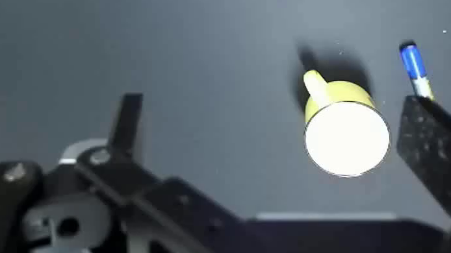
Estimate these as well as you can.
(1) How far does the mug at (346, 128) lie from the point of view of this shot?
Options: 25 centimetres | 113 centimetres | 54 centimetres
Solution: 54 centimetres
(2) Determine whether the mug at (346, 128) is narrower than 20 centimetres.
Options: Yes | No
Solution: Yes
